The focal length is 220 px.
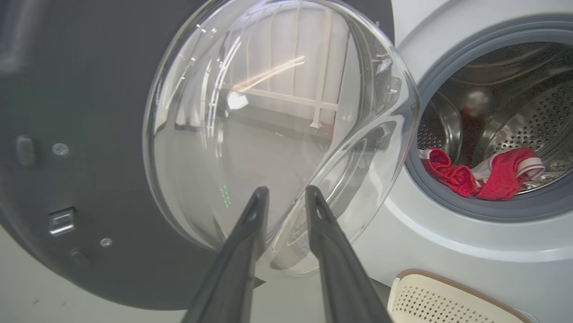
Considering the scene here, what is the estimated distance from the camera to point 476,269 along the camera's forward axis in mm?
438

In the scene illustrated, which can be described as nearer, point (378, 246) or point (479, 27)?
point (479, 27)

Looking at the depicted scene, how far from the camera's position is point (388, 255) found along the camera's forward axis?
543 mm

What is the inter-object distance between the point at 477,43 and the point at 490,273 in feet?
1.474

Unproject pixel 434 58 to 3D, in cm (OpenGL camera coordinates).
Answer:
(25.2, 16.7, -36.0)

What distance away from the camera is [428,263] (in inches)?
19.34

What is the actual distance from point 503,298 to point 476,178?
26.0 cm

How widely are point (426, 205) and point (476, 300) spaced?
0.236 meters

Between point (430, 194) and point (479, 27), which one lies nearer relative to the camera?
point (479, 27)

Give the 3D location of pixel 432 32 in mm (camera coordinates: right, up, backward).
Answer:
(240, 204, -345)

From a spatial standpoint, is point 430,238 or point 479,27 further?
point 430,238

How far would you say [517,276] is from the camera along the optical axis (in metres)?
0.397

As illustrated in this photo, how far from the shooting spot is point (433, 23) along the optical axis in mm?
337

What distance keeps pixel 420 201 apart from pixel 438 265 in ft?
0.533

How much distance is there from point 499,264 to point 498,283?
0.054 metres

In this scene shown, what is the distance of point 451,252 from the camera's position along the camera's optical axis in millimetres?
454

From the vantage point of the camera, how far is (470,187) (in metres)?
0.454

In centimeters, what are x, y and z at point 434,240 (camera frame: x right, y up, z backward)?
(32.6, -18.5, -46.7)

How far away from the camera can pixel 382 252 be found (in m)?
0.548

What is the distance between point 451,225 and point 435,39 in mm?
373

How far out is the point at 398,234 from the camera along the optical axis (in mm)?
504
